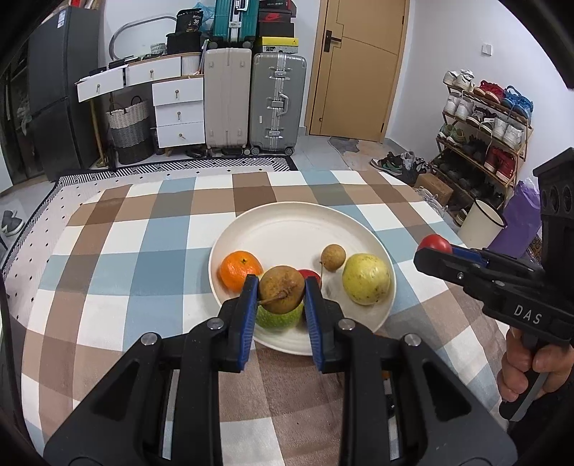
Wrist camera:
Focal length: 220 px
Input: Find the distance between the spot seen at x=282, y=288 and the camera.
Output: 4.5 inches.
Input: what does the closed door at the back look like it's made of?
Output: it looks like it's made of wood.
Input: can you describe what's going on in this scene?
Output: a white plate with several pieces of fruit sits on a checked cloth, and black robot grippers are reaching in, with one holding a brown round item over the plate and another at the right holding a small red one. a person's hand is on the gripper at the right. behind that there are suitcases, white drawers, a door and a rack full of shoes.
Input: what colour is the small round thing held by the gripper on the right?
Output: it's red.
